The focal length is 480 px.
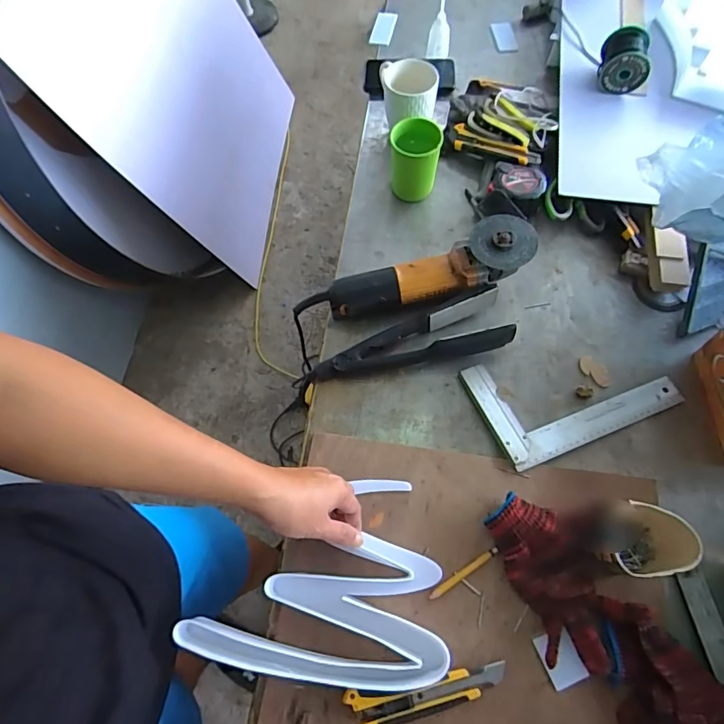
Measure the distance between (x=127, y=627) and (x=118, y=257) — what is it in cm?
93.4

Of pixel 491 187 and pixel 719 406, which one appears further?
pixel 491 187

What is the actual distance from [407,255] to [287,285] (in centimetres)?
90.1

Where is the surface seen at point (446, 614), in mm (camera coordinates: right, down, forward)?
(93, 278, 526)

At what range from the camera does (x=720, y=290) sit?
684 millimetres

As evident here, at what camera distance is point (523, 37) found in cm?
93.3

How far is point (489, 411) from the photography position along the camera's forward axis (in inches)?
24.08

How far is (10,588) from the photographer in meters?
0.296

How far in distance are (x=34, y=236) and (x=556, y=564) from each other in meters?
1.201

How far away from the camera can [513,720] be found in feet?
1.606

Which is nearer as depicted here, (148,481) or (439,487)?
(148,481)

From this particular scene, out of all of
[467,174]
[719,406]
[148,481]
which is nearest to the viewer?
[148,481]

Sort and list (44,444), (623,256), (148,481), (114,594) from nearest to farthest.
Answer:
(44,444) → (148,481) → (114,594) → (623,256)

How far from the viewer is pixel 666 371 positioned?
650 millimetres

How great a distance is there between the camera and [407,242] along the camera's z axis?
74.8cm

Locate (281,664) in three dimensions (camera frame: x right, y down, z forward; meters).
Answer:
(-0.082, 0.307, 0.487)

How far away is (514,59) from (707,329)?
2.036 ft

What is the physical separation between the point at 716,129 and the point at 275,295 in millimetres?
1203

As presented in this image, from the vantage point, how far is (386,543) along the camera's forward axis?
0.553 m

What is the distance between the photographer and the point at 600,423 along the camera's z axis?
1.993 ft

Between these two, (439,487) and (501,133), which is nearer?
(439,487)

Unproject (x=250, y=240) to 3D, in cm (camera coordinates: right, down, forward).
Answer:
(-43.7, -47.3, 186.9)

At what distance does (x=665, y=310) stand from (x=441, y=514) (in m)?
0.447
